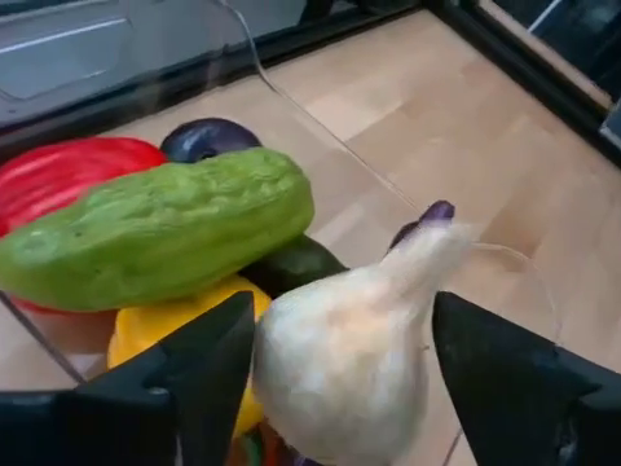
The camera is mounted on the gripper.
Can you see a long green gourd?
yes
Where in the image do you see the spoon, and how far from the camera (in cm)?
I can't tell, because I don't see any spoon.
distance camera pixel (8, 124)
Answer in cm.
The z-distance from the camera to pixel (8, 124) is 24.1 cm.
How long would a straight line from pixel (361, 315) to pixel (249, 315) be, in cm?
The Euclidean distance from pixel (361, 315) to pixel (249, 315) measures 2.8 cm.
Say the depth of the red pepper at (53, 175). Answer in cm.
By my estimate, the red pepper at (53, 175) is 17.3 cm from the camera.
